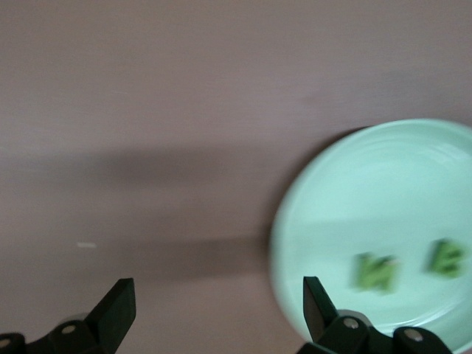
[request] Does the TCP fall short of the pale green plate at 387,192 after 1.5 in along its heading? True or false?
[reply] true
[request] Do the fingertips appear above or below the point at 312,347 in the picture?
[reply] In the picture, the fingertips are above the point at 312,347.
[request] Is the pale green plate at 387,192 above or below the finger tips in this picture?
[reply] The pale green plate at 387,192 appears above the finger tips in the picture.
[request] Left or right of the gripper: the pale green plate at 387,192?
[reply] Easy: right.
